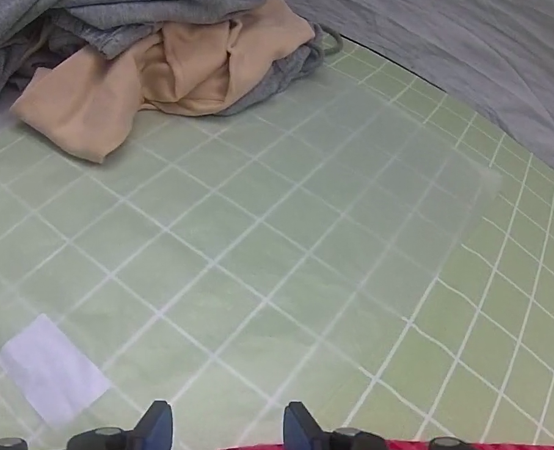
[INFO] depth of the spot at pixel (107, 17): 0.292 metres.
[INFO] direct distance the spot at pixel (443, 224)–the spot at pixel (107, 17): 0.289 metres.
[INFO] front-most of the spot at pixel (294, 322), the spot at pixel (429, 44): The spot at pixel (294, 322).
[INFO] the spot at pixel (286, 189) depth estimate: 0.319 metres.
